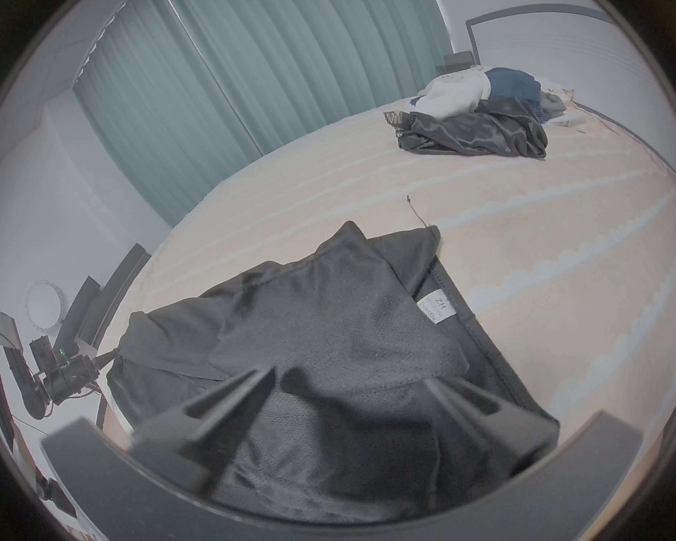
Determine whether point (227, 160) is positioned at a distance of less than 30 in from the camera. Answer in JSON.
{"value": false}
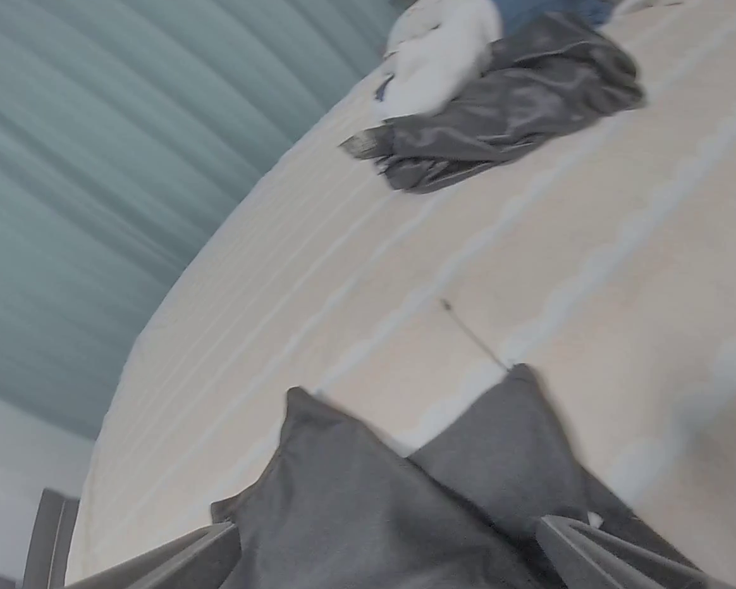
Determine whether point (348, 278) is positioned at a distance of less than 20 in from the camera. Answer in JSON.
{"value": true}
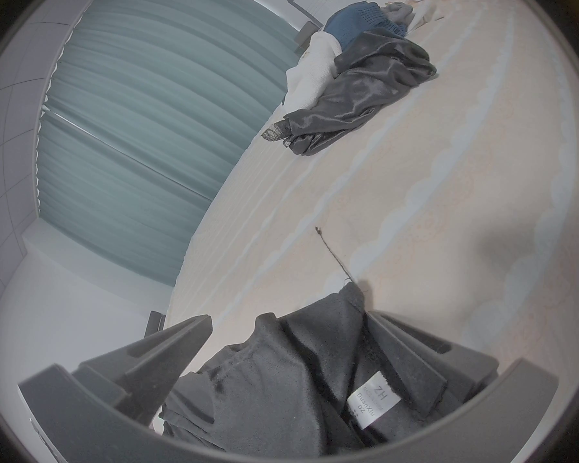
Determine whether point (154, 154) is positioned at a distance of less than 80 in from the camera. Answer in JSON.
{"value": true}
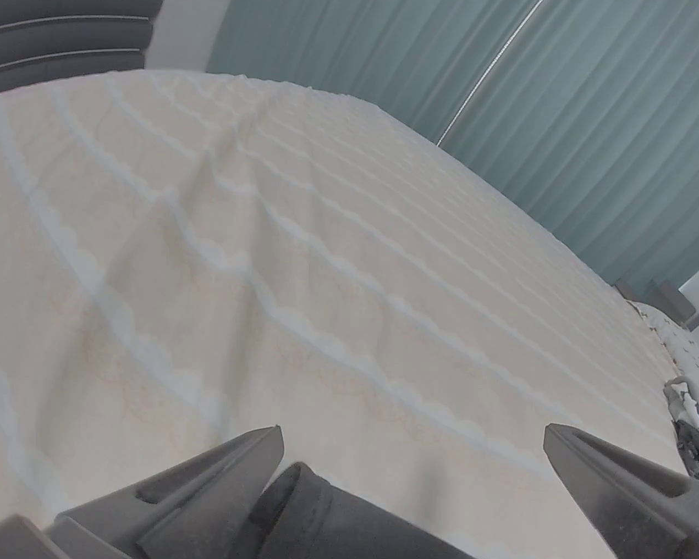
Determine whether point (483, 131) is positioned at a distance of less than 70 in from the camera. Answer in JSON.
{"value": true}
